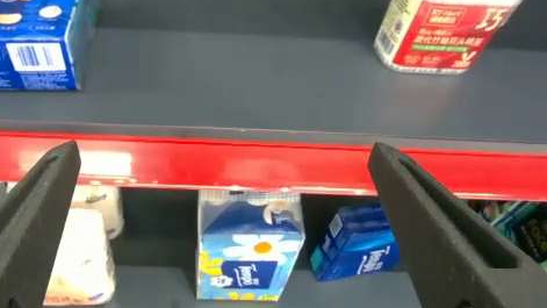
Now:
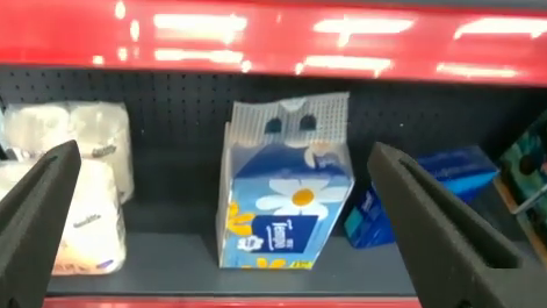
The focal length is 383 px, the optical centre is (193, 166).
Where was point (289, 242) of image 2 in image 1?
[255, 280]
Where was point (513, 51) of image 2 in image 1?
hidden
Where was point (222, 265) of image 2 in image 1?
[199, 297]
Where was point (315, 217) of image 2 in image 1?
[275, 262]
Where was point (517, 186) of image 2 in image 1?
hidden
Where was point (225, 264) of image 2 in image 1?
[202, 296]
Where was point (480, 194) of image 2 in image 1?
hidden
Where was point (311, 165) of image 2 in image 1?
[269, 221]
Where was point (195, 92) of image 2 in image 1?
hidden
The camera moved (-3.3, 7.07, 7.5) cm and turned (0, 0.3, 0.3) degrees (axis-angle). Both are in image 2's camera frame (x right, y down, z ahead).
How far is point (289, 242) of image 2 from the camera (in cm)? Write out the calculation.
In image 1: (255, 280)
Lens distortion: small
With the camera's turn undone = (255, 280) rotated by (0, -0.3, -0.3) degrees = (254, 280)
Disparity in y = 280 - 242 = 38 px
Pixels from centre = 280 - 166 = 114 px
Depth = (focal length · move down - pixels from centre · move ahead) / disparity = (383 · 7.07 - 114 · 7.5) / 38 = (2707.81 - 855) / 38 = 1852.81 / 38 = 48.8 cm
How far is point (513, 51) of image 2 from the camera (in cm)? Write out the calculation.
In image 1: hidden, so can't triangulate
Estimated depth ≈ 21.1 cm
